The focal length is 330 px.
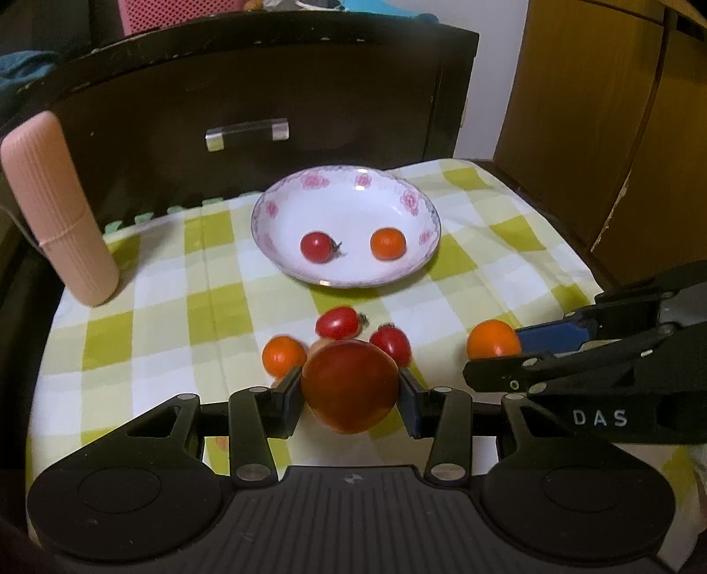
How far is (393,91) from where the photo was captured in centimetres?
33.4

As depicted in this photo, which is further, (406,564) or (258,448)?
(258,448)

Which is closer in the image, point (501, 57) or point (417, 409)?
point (417, 409)

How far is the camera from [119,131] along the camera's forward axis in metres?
0.261

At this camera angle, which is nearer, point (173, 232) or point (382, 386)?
point (382, 386)

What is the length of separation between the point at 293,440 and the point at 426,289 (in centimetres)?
17.8

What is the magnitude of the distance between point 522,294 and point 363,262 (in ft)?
0.539

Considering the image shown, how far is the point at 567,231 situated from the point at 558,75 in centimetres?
42.2

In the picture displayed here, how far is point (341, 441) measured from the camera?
214mm

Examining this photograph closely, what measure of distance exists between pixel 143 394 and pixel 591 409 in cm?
27.7

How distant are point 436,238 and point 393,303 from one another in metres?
0.075

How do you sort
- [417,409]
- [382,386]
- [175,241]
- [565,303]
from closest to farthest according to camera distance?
[417,409] → [382,386] → [565,303] → [175,241]

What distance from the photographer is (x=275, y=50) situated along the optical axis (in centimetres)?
26.1

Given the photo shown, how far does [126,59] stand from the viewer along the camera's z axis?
20.5cm

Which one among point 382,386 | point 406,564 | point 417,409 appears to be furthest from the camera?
point 382,386

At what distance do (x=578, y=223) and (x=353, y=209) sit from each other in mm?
657

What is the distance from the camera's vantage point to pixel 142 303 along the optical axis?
10.53 inches

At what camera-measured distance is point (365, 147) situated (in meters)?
0.385

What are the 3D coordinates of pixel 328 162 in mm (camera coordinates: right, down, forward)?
(-30, -171, 386)

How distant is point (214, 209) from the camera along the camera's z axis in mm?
355

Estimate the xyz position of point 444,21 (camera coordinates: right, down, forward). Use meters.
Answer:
(0.223, -0.684, 0.576)

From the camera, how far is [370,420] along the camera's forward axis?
128 mm

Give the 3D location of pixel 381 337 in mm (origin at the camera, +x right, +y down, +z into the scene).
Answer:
(20, 27, 241)
